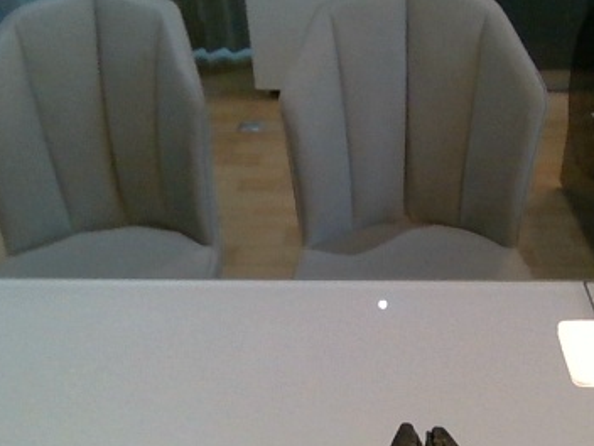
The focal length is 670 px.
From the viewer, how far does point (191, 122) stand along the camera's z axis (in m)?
1.201

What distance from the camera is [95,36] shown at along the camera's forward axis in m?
1.216

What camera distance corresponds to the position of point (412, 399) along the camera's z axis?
594mm

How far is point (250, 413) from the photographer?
0.596m

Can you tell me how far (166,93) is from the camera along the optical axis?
119.9 centimetres

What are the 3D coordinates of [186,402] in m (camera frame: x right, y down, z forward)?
(-0.101, 0.165, 0.615)

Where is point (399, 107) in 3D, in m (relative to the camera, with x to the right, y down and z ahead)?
(0.182, -0.203, 1.207)

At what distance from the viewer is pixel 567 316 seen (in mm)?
684

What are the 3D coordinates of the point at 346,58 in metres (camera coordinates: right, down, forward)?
(0.087, -0.277, 1.177)

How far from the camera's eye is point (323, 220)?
127.2 centimetres

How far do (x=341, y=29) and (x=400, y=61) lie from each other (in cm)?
11.3

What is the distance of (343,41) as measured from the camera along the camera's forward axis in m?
1.171

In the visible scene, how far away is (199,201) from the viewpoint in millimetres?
1263
